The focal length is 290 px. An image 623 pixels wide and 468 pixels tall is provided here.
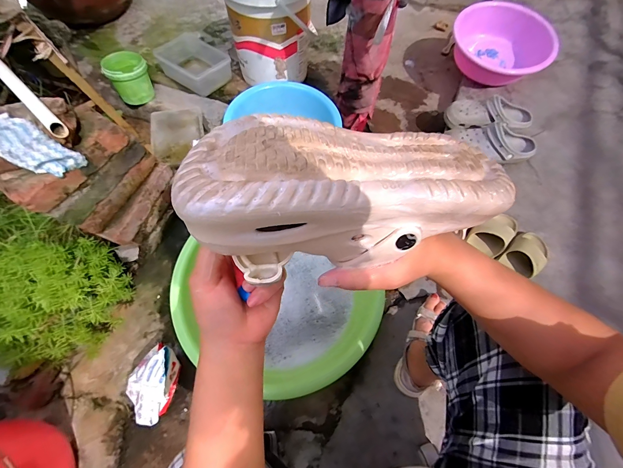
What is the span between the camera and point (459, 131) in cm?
96.1

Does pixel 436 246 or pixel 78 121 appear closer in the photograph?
pixel 436 246

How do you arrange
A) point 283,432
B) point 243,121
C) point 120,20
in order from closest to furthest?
point 243,121 → point 283,432 → point 120,20

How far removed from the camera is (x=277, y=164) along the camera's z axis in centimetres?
16.9

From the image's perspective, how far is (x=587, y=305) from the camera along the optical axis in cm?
80.0

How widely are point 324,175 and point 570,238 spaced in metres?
1.049

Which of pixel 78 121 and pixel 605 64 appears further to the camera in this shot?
pixel 605 64

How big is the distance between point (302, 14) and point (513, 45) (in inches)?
36.32

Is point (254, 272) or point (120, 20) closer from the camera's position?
point (254, 272)

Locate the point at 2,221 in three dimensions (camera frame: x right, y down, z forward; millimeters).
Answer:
(-817, -32, 760)

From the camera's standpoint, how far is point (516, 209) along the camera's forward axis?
90.4 centimetres

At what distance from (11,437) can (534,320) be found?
2.920 feet

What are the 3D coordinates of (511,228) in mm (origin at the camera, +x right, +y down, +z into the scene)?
(581, -17, 835)

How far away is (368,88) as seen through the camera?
34.89 inches

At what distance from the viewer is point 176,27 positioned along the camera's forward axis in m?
1.320

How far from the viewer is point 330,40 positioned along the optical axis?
138.5cm

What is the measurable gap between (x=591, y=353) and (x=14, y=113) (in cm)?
91.2

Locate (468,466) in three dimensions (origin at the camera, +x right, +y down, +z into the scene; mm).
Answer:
(202, 298, 369)

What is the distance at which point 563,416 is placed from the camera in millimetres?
313

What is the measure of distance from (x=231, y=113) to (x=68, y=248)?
595mm

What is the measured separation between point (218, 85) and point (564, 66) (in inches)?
57.90

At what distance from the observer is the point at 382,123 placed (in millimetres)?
1083

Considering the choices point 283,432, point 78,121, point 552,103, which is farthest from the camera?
point 552,103
